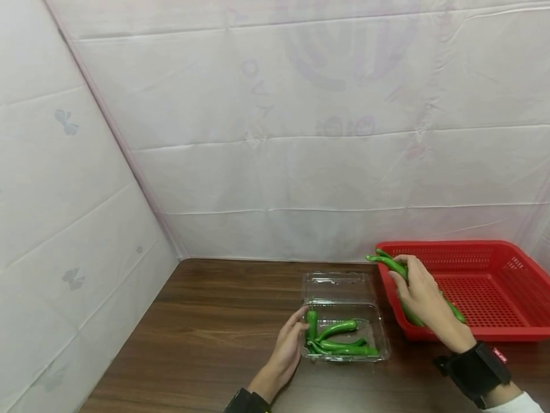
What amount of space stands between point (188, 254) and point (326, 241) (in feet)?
1.363

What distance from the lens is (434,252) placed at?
0.660 meters

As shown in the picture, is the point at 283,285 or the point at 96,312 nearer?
the point at 96,312

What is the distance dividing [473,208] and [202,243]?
712 mm

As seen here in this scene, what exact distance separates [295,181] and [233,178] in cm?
14.3

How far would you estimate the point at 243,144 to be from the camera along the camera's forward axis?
57.2 cm

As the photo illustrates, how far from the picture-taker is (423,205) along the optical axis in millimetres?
604

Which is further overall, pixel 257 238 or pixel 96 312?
pixel 257 238

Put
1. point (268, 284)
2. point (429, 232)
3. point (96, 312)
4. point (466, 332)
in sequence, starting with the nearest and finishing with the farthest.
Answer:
point (466, 332) < point (96, 312) < point (429, 232) < point (268, 284)

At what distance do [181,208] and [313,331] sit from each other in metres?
0.452

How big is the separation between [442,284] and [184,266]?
2.360 feet

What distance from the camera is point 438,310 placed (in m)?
0.398

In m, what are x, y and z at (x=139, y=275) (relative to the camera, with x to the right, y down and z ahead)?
(-0.318, 0.181, 0.668)

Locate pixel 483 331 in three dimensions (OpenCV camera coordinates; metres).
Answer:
(0.454, 0.301, 0.548)

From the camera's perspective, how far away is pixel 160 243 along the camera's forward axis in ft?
2.447

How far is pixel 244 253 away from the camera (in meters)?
0.796

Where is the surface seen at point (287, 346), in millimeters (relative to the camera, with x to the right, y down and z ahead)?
(24, 292, 509)

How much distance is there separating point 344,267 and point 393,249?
0.158 m

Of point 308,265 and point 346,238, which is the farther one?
point 308,265

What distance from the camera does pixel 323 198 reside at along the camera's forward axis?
24.79 inches

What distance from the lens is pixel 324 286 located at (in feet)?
2.269

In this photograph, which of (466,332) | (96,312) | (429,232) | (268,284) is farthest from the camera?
(268,284)

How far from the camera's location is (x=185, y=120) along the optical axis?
0.546m
